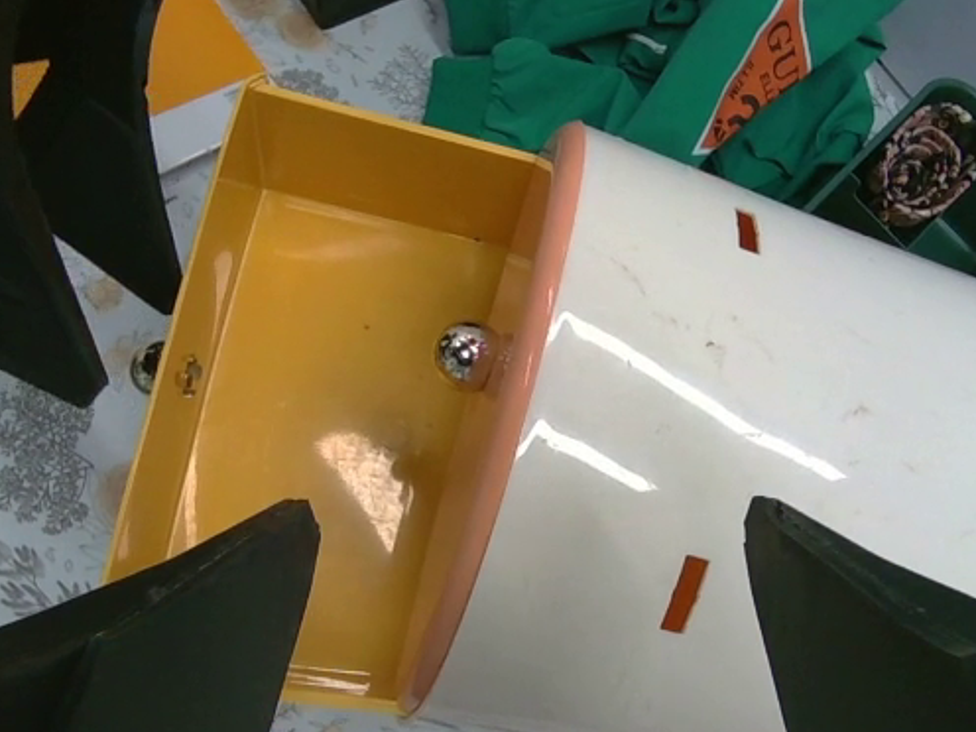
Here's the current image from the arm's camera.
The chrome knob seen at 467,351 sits 99 mm from the gripper's fingertips.
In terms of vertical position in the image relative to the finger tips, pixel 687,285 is further up.
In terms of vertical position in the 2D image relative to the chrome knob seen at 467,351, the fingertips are further down.
